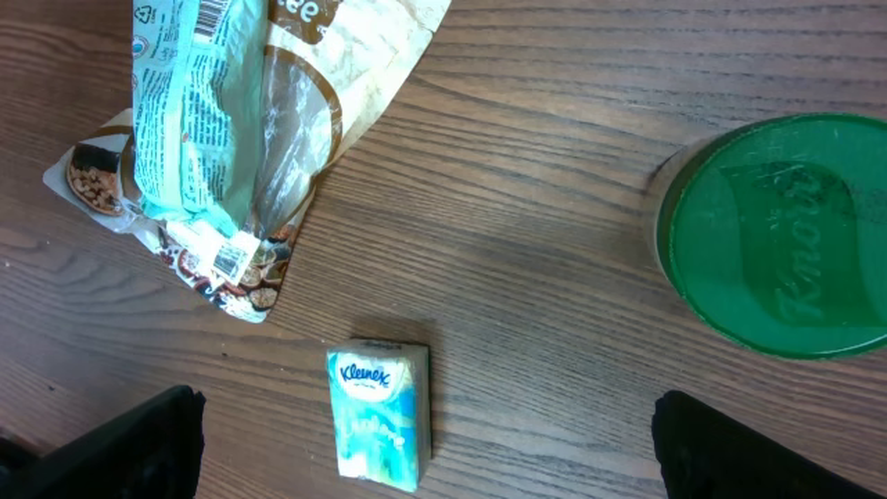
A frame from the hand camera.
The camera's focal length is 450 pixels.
In an unmirrored copy of the camera image, which side of the green Knorr lid would the Kleenex pack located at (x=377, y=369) appear on: right or left?
Answer: left
If a vertical line swept across the image from right to left, which would it hit last: the green Knorr lid or the Kleenex pack?
Answer: the Kleenex pack
If the Kleenex pack were moved to exactly where the green Knorr lid is, would it look bigger in the photo?
Answer: yes
Towing the green Knorr lid and the Kleenex pack away from the lens together, is the Kleenex pack the trailing one?
Answer: no
If the robot collected items in top-down order as shown in the photo, which of the Kleenex pack or the green Knorr lid would be collected earlier?
Answer: the green Knorr lid
